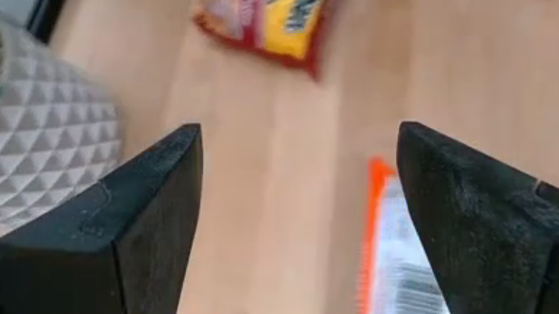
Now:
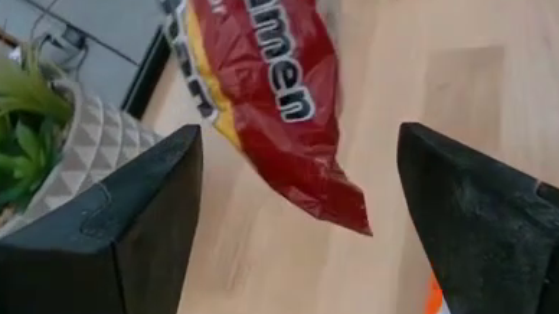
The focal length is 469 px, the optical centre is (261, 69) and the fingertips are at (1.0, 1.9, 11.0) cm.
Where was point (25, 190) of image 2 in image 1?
out of view
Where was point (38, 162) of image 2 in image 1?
out of view
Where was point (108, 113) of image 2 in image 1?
[34, 46]
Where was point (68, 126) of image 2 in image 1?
out of view
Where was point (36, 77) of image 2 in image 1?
out of view
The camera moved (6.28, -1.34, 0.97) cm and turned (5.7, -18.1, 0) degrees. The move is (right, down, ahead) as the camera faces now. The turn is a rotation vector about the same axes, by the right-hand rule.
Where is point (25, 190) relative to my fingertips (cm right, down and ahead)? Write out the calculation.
In image 1: out of view, so can't triangulate
Depth by eye ~ 28.8 cm
Right of the camera = (x - centre x) * depth / focal length = (25 - 261) * 28.8 / 469 = -14.5 cm
Down from the camera = (y - centre y) * depth / focal length = (190 - 69) * 28.8 / 469 = 7.4 cm
From the fingertips = (right, down, depth) - fingertips = (-14.5, 7.4, 28.8) - (1.0, 1.9, 11.0) = (-15.5, 5.5, 17.8) cm
Would the fingertips close on that exact spot? no
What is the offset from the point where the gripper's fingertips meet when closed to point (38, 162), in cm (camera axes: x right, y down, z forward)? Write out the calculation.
In image 1: out of view, so can't triangulate
Depth by eye ~ 29.5 cm
Right of the camera ~ -14.2 cm
Down from the camera ~ 5.9 cm
From the fingertips = (right, down, depth) - fingertips = (-14.2, 5.9, 29.5) - (1.0, 1.9, 11.0) = (-15.2, 4.0, 18.5) cm
Would the fingertips close on that exact spot? no
